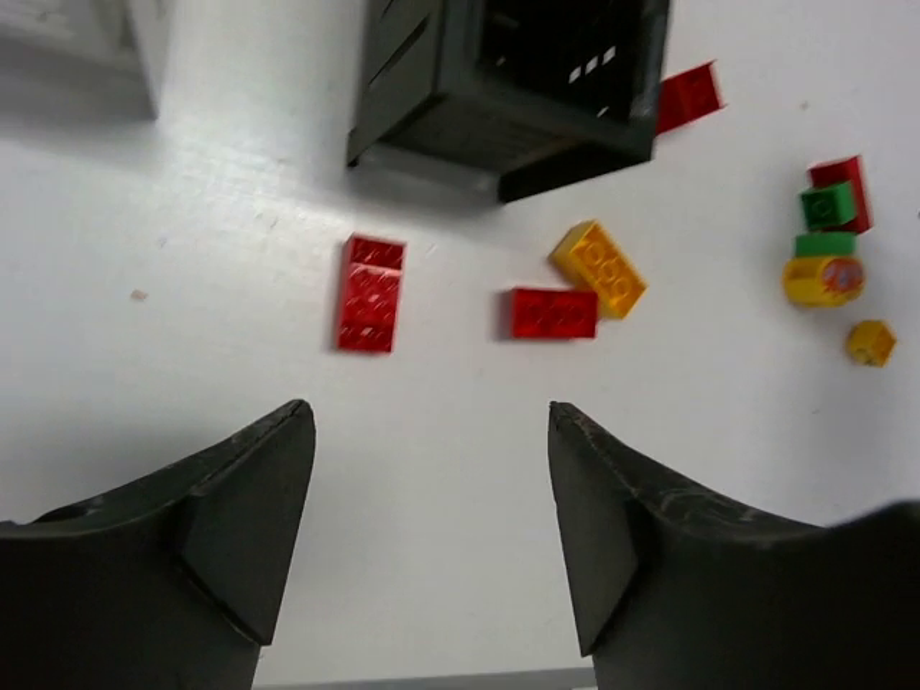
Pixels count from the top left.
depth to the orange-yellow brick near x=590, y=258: 14.8 inches
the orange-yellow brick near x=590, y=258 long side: 2.7 inches
